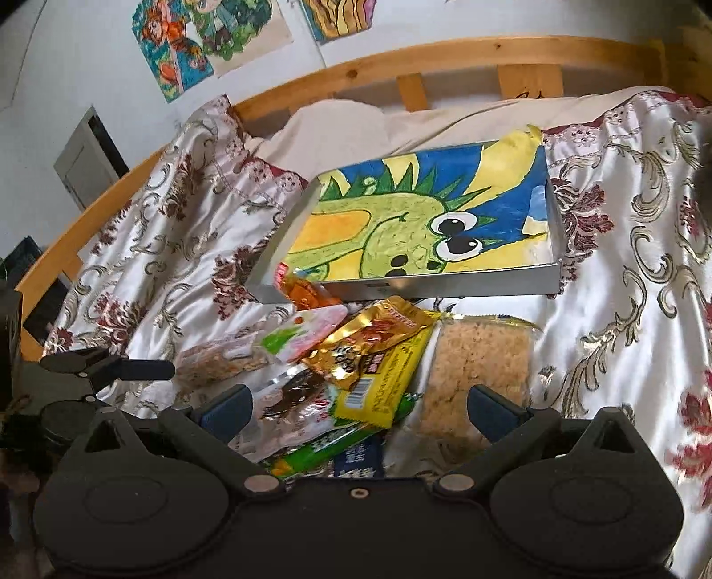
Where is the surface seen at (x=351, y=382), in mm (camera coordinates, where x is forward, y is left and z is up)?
(253, 7, -58)

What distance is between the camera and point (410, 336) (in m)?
0.259

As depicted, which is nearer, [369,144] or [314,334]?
[314,334]

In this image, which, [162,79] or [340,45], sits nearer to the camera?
[340,45]

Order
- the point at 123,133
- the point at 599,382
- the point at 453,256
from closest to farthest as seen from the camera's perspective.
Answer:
the point at 599,382 < the point at 453,256 < the point at 123,133

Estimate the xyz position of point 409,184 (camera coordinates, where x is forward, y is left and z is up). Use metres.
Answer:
(0.454, -0.071, 0.177)

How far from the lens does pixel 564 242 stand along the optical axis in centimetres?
23.9

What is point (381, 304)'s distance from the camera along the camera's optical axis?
308mm

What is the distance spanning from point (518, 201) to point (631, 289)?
17.1cm

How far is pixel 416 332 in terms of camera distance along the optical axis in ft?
0.859

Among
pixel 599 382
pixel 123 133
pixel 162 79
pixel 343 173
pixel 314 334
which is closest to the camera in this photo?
pixel 599 382

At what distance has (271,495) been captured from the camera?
0.052 meters

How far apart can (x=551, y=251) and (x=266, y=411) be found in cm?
30.2

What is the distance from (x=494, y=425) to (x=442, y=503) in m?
0.066

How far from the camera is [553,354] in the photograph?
8.69 inches

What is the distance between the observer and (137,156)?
1.014 meters

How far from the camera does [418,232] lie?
0.382 m

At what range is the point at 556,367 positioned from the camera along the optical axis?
0.215 m

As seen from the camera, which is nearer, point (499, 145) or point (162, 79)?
point (499, 145)

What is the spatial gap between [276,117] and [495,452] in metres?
0.808

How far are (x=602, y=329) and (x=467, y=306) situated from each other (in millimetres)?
120

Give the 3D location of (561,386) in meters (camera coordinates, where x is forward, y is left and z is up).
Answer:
(0.204, -0.145, -0.057)

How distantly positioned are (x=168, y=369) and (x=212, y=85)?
829mm
